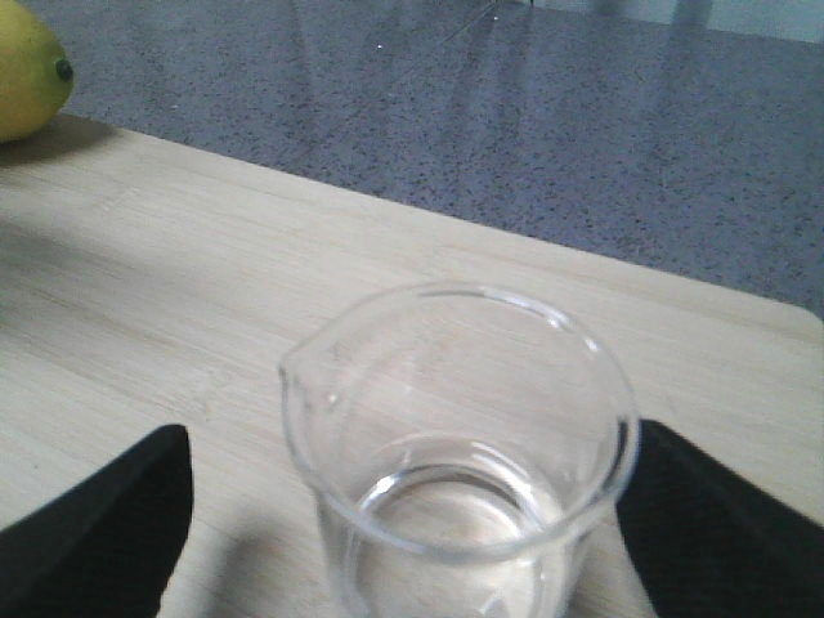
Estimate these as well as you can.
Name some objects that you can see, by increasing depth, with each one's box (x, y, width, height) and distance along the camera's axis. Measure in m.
1. clear glass beaker: [281, 283, 358, 335], 0.152 m
2. yellow lemon: [0, 0, 73, 143], 0.248 m

